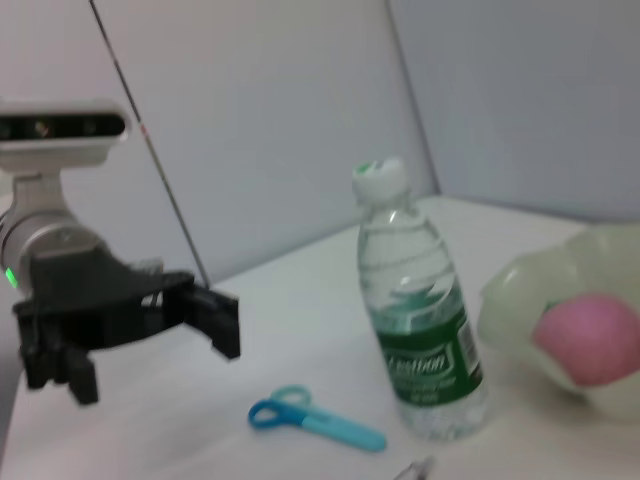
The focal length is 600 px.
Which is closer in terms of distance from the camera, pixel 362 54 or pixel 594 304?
pixel 594 304

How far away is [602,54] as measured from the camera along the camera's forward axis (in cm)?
54.3

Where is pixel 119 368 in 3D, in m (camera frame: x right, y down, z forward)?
(-0.217, 0.133, 0.639)

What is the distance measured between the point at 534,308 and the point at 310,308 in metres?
0.260

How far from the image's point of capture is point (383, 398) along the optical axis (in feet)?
1.457

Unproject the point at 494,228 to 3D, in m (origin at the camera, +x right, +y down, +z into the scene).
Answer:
(0.193, -0.015, 0.700)

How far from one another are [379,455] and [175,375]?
0.266m

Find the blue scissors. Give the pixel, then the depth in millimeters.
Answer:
(316, 420), 429 millimeters

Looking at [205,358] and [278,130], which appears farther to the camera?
[278,130]

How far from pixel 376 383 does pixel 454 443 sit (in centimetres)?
9.9

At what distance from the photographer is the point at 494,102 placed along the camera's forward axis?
2.299 ft

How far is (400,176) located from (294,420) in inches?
8.07

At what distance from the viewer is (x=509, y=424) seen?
37.7 cm

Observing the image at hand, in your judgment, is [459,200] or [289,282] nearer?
[289,282]

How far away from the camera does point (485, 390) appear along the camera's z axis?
0.383 m

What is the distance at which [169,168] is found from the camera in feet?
2.558

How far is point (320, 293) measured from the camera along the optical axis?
0.668m

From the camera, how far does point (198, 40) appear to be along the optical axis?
753 mm
